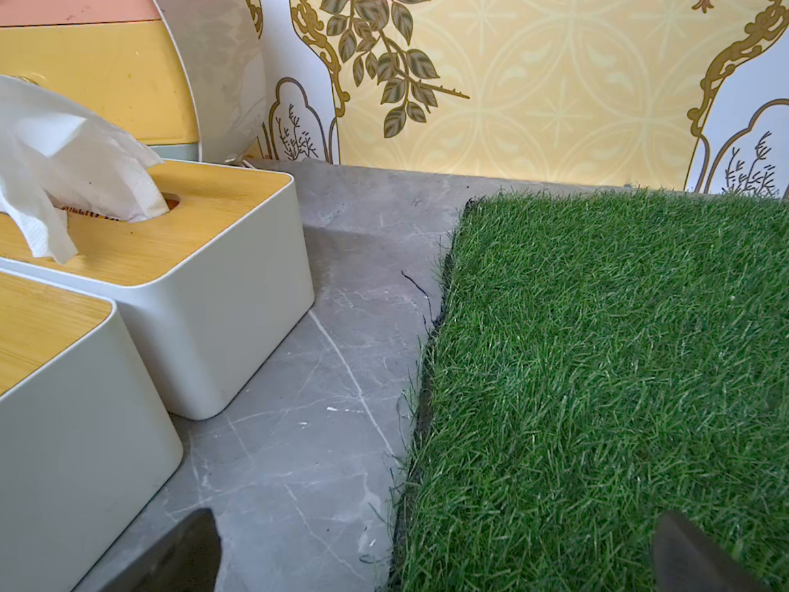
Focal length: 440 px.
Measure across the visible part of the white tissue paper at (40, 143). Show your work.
Actual span ≈ 5.7 cm
Edges: (1, 211), (67, 98)
Span in pixels = √((67 - 1)² + (211 - 98)²) = 131 px
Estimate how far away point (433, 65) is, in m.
0.499
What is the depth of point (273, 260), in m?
0.284
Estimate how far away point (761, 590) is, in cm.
7.1
